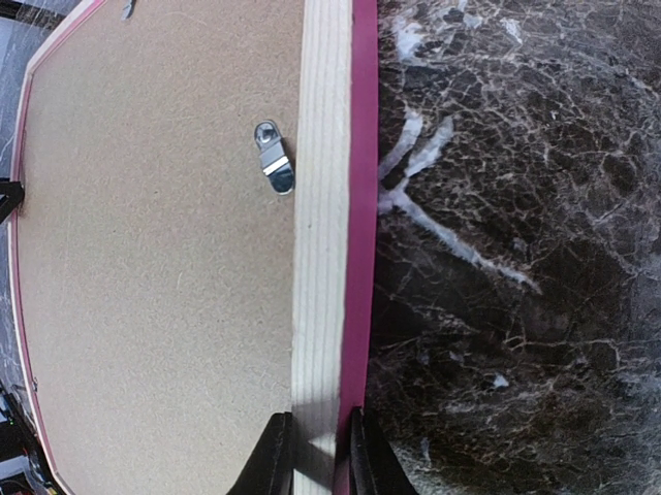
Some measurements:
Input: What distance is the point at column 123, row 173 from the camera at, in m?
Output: 0.143 m
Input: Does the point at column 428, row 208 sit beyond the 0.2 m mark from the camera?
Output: no
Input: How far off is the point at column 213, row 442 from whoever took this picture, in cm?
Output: 12.4 cm
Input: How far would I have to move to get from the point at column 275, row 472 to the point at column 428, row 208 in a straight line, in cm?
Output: 7.3 cm
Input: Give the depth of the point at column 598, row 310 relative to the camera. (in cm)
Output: 6.9 cm
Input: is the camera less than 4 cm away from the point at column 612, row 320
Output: no
